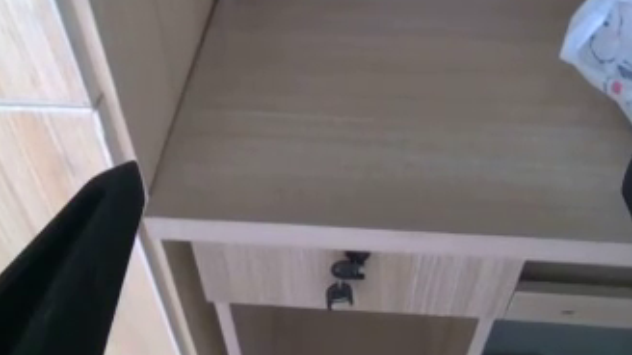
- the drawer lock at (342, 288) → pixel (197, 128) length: 18.8 cm
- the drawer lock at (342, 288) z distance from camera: 53.8 cm
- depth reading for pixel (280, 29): 65.5 cm
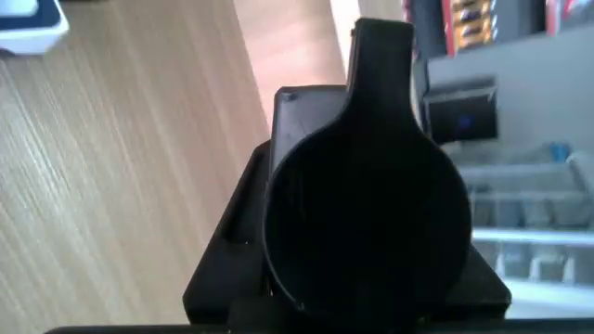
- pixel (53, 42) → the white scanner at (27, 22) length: 3.0 cm
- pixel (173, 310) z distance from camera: 39.4 cm
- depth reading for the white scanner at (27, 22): 26.1 cm
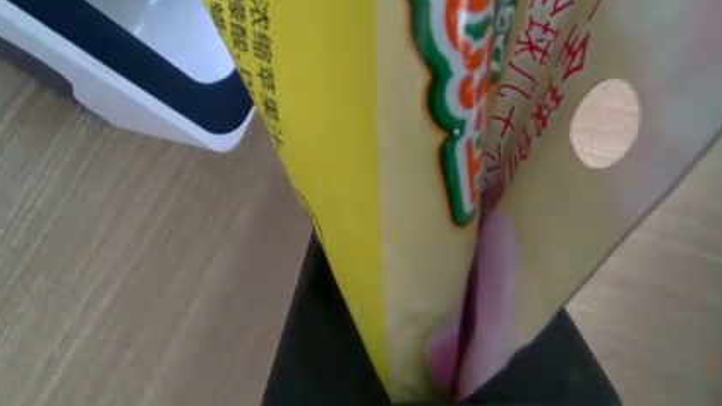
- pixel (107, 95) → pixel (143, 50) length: 1.9 cm
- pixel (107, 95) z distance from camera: 17.8 cm
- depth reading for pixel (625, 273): 36.4 cm
